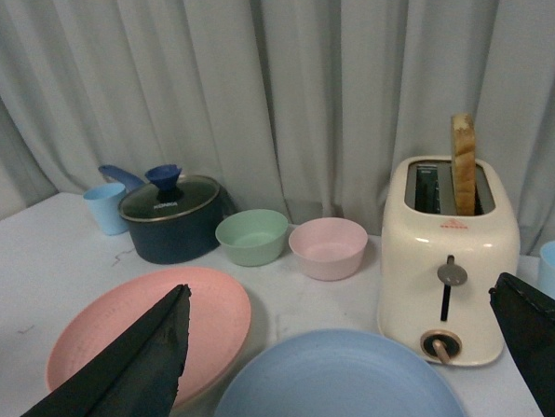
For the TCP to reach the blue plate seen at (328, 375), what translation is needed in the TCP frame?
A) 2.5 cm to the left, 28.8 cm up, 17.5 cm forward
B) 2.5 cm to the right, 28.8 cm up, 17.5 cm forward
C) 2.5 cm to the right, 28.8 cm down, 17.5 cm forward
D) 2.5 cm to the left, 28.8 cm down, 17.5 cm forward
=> C
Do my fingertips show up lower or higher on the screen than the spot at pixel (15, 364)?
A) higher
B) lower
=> A
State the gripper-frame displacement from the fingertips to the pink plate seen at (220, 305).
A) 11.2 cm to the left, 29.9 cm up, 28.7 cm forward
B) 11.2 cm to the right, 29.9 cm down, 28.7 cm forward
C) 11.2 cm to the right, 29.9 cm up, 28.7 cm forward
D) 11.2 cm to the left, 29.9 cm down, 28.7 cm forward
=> D
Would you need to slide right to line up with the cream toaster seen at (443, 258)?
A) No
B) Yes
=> B
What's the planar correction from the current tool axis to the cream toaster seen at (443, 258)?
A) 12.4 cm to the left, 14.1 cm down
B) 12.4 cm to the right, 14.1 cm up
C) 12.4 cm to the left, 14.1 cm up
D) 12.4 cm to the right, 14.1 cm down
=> D
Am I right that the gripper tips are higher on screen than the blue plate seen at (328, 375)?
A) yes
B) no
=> A
